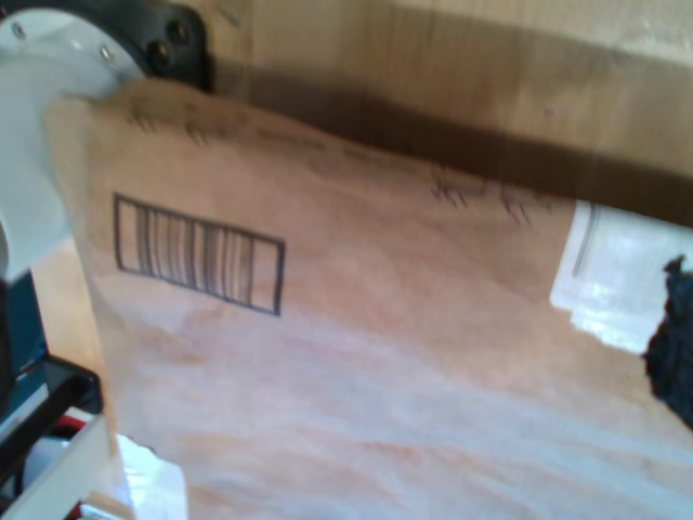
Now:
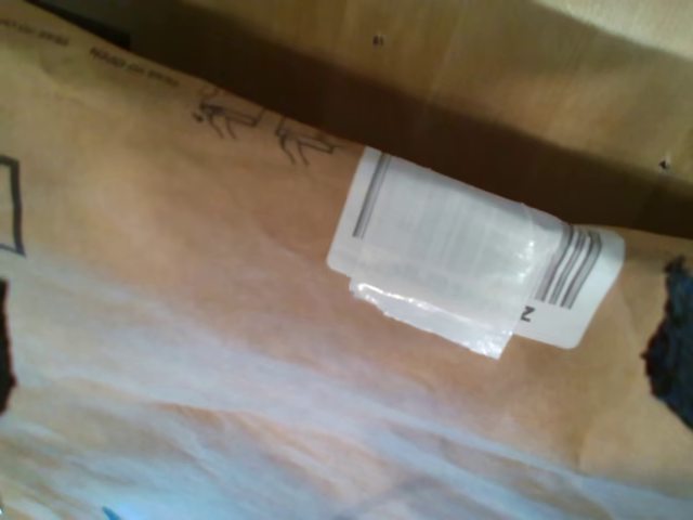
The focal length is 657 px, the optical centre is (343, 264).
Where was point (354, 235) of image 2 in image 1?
[574, 275]
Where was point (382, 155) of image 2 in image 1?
[592, 206]
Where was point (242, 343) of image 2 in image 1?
[462, 379]
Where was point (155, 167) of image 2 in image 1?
[401, 236]
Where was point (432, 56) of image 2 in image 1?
[599, 121]
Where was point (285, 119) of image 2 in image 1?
[504, 186]
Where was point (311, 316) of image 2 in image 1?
[531, 349]
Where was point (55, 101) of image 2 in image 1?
[320, 192]
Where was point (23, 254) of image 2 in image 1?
[279, 315]
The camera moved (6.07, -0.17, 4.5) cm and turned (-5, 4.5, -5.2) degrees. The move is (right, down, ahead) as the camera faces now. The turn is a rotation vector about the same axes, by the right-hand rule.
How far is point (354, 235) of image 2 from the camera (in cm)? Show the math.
Match in image 1: (574, 275)
Lens distortion: small
Corrected for the turn = (574, 275) rotated by (5, -4.5, 5.2) degrees = (518, 236)
Disparity in x = 518 - 354 = 164 px
Pixels from centre = 518 - 343 = 175 px
Depth = (focal length * move right - pixels from centre * move ahead) / disparity = (657 * 6.07 - 175 * 4.5) / 164 = (3987.99 - 787.5) / 164 = 3200.49 / 164 = 19.5 cm
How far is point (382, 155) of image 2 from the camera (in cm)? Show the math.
Match in image 1: (592, 206)
Lens distortion: small
Corrected for the turn = (592, 206) rotated by (5, -4.5, 5.2) degrees = (543, 170)
Disparity in x = 543 - 382 = 161 px
Pixels from centre = 543 - 343 = 200 px
Depth = (focal length * move right - pixels from centre * move ahead) / disparity = (657 * 6.07 - 200 * 4.5) / 161 = (3987.99 - 900) / 161 = 3087.99 / 161 = 19.2 cm
